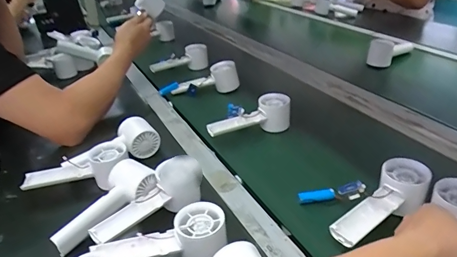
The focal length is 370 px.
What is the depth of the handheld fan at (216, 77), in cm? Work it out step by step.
Edges: (170, 92), (238, 75)
Actual size ≈ 16.2 cm
Size in the image = √((238 − 170)² + (92 − 75)²) = 70 px
Distance from the camera = focal length × actual size ÷ size in the image = 370 × 16.2 ÷ 70 = 85.6 cm
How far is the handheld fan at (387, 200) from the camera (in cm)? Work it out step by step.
Edges: (419, 161), (346, 247)
Actual size ≈ 13.9 cm
Size in the image = √((419 − 346)² + (247 − 161)²) = 113 px
Distance from the camera = focal length × actual size ÷ size in the image = 370 × 13.9 ÷ 113 = 45.5 cm
